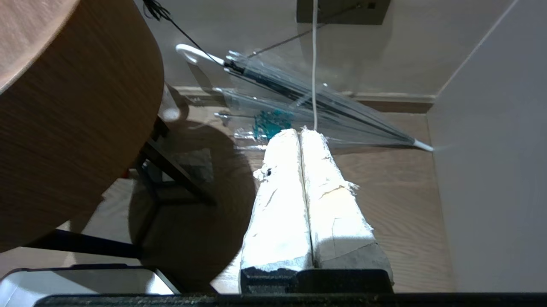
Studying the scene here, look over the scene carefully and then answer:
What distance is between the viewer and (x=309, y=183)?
0.297ft

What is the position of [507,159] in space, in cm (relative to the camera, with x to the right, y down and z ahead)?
(42.7, 0.6, 49.7)

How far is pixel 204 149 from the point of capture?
2.743 ft

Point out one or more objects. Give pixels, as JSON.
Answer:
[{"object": "folded clear umbrella", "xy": [307, 102]}]

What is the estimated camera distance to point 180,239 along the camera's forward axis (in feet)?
2.43

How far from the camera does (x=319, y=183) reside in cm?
8.9

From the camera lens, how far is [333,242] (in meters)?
0.07

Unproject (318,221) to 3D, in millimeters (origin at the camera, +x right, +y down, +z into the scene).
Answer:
(13, 19, 79)

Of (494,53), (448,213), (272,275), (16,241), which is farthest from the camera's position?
(448,213)

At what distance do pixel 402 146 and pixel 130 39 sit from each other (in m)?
0.73

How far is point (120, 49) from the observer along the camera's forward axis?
0.880 ft

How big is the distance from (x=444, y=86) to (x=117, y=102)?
76.6 cm

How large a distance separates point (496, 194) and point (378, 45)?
0.39m

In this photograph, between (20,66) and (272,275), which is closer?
(272,275)

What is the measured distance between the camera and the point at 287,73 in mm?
685

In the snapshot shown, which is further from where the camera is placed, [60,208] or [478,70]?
[478,70]

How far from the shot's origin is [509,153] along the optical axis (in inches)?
19.41

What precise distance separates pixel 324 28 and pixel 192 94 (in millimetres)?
464
